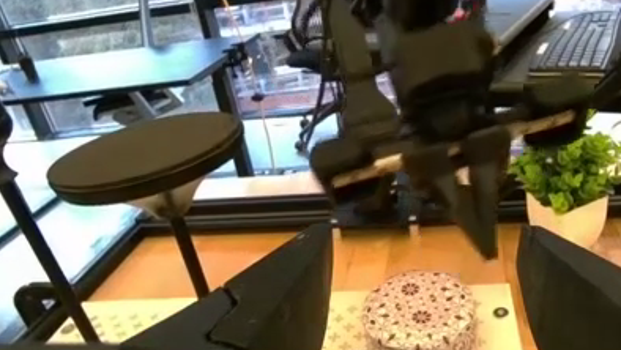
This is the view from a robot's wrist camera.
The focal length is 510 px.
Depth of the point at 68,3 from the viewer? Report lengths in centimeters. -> 371.0 cm
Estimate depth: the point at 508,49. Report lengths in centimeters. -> 103.9 cm
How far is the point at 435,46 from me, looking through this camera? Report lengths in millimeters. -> 295 mm
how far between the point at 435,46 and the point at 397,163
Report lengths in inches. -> 3.2 in
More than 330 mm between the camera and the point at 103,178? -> no
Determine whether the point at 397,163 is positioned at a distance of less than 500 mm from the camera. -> yes
